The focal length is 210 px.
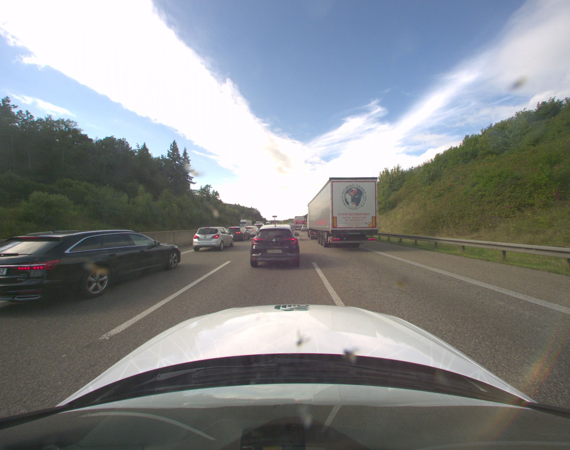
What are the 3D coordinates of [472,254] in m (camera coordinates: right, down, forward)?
(8.99, 1.48, 10.48)

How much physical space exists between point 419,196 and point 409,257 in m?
23.6

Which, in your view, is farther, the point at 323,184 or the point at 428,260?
the point at 323,184

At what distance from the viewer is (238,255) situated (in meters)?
11.0

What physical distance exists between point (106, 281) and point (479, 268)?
34.9 feet

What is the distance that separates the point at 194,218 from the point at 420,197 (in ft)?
200

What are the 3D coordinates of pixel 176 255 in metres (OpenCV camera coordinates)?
(-4.12, 1.16, 7.78)

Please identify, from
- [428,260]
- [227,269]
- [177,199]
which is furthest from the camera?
[177,199]

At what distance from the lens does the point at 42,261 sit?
386 cm

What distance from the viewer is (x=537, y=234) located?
10502 mm

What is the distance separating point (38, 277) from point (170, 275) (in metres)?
3.03

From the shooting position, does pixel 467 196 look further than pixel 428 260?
Yes

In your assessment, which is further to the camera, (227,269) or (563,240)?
(563,240)

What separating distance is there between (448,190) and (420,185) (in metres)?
11.1

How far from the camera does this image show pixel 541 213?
10.9 m

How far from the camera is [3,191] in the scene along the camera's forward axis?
30137 mm

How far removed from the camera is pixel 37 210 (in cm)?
2610

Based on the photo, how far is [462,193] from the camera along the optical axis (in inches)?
705

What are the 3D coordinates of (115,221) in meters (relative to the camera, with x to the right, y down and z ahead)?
(-29.92, -0.44, 36.74)

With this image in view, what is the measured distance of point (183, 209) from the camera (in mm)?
61172

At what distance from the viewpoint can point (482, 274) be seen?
6185 millimetres

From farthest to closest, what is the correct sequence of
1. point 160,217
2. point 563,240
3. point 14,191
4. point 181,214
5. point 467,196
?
point 181,214
point 160,217
point 14,191
point 467,196
point 563,240

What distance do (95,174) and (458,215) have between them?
86355 mm
